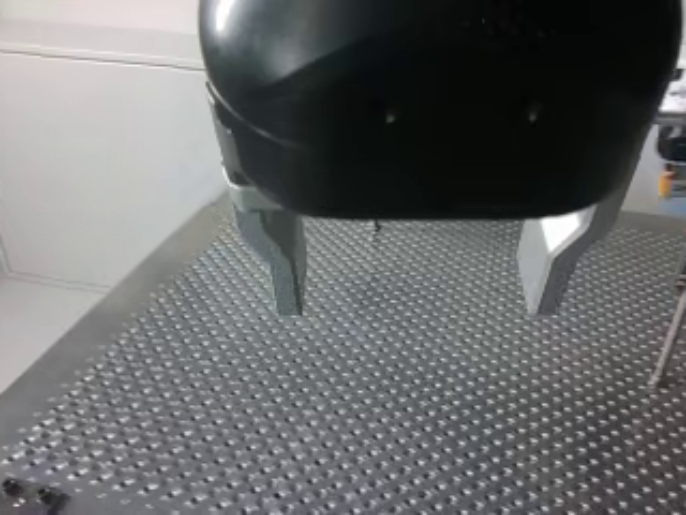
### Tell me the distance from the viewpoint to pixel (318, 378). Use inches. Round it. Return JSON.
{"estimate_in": 25}

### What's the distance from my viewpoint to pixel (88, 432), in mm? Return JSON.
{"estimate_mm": 560}

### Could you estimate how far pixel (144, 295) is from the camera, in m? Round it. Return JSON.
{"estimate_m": 0.74}

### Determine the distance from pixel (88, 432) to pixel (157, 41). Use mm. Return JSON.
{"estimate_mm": 1320}

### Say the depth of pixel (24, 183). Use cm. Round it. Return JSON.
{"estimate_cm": 183}

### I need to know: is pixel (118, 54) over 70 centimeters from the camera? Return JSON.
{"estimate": true}

